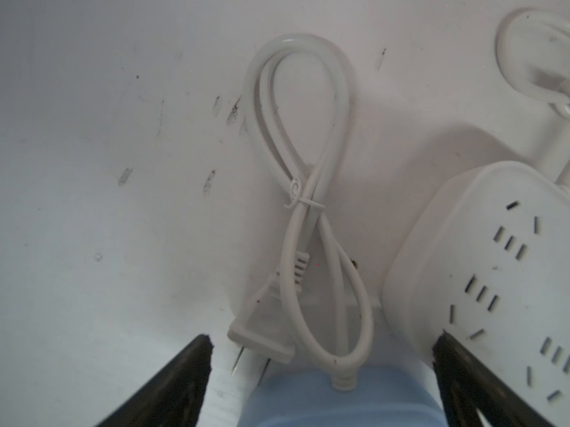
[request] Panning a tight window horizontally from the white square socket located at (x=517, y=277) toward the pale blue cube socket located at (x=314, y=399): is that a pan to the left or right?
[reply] left
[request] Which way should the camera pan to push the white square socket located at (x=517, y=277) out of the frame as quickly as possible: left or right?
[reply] left
